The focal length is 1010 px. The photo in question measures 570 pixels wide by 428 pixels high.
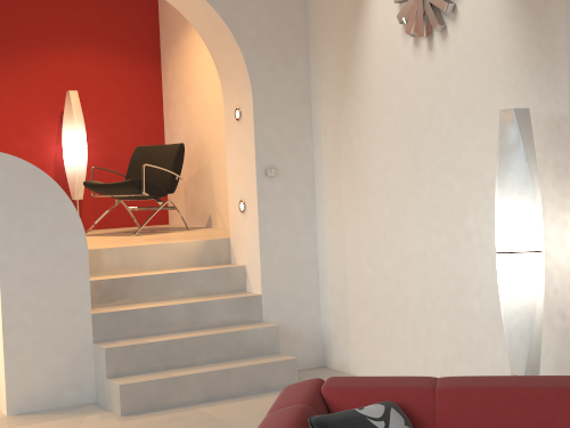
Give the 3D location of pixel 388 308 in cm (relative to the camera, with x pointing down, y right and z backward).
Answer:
(65, 71, -694)

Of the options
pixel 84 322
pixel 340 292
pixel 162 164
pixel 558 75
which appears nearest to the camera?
pixel 558 75

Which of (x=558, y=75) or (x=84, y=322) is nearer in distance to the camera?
(x=558, y=75)

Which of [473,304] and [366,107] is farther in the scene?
[366,107]

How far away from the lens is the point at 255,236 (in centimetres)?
753

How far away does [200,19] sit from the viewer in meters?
7.56

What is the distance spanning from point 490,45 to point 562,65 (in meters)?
0.60

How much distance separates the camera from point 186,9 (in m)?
7.57

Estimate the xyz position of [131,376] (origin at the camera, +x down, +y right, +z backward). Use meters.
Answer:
(1.07, -1.02, -6.73)

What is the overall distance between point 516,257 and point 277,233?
108 inches

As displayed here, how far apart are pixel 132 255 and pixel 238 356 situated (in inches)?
44.8

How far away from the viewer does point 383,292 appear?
6977mm

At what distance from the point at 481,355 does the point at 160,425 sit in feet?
6.54

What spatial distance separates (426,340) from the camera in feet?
21.6

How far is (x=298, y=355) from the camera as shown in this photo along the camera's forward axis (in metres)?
7.66

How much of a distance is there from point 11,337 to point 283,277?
2.04 meters

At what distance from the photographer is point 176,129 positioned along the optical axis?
10.0m

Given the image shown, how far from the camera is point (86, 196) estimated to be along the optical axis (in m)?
9.93

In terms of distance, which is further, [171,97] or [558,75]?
[171,97]

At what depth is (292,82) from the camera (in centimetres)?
759

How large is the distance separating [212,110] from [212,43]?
161cm

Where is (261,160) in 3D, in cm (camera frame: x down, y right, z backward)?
(-40, -17, -748)

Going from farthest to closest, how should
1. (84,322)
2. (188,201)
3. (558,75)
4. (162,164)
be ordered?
(188,201), (162,164), (84,322), (558,75)
